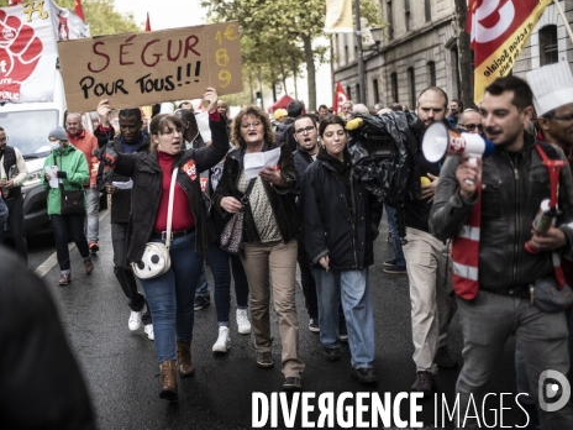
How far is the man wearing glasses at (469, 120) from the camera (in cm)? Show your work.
Opposite edges: (456, 125), (482, 125)
True size ≈ 22.5 cm
Apparent size = 482 - 456 = 26 px
Focal length ≈ 800 px
Depth = focal length × true size / apparent size = 800 × 22.5 / 26 = 692.3 cm
